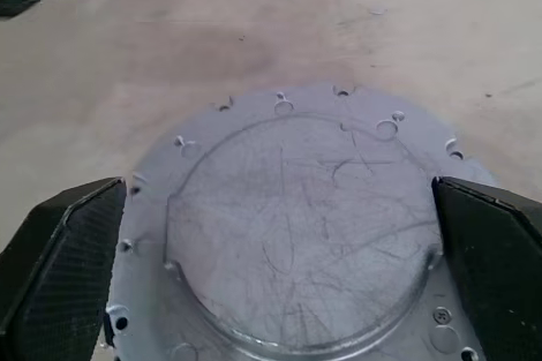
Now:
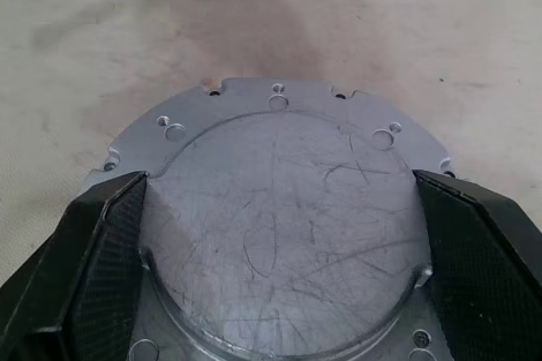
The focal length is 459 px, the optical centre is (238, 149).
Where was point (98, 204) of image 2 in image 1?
on the gripper
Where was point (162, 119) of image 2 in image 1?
moved
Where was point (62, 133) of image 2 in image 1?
hidden
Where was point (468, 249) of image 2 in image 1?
on the gripper
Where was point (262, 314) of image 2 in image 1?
moved
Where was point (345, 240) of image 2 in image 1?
moved
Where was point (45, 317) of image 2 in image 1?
on the gripper
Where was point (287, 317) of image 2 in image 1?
moved
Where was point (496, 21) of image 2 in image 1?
out of view
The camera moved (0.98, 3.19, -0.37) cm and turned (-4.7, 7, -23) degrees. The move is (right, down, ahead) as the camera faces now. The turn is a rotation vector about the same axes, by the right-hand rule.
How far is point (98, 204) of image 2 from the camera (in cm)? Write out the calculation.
In image 1: it moves with the camera, so can't triangulate
Estimated depth ~ 8.1 cm
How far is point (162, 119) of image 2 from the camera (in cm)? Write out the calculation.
In image 1: it moved, so can't triangulate
Estimated depth ~ 11.6 cm
